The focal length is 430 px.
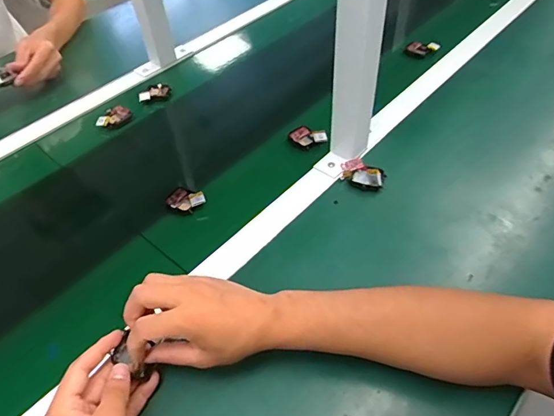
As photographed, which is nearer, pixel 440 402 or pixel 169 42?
pixel 440 402

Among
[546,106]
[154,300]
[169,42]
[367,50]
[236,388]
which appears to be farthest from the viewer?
[169,42]

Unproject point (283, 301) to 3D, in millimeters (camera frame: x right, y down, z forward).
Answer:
(6, 86, 399)

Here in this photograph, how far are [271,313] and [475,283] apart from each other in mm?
241

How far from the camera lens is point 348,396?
404 millimetres

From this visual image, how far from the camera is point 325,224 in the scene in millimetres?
545

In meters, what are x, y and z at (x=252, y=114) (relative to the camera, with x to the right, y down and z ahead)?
(-0.049, -0.182, 0.841)

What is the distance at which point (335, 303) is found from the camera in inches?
15.57

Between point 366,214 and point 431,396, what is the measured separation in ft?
0.734

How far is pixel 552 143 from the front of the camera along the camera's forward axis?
608 millimetres

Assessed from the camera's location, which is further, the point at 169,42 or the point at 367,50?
the point at 169,42

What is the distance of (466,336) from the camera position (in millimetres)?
364

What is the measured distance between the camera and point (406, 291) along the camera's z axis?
39.4 centimetres

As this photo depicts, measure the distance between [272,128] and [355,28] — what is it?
1.266ft

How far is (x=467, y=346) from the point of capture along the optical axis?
0.363 metres

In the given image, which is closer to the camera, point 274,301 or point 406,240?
point 274,301

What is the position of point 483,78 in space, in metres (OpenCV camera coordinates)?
(0.331, -0.209, 0.697)

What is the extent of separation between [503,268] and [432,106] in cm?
29.0

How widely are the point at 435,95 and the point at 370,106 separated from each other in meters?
0.189

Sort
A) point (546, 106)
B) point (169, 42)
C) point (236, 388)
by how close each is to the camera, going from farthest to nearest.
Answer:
point (169, 42) > point (546, 106) > point (236, 388)

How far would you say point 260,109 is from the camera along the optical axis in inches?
32.51

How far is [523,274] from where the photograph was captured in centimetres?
48.1

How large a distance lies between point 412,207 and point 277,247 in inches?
7.29
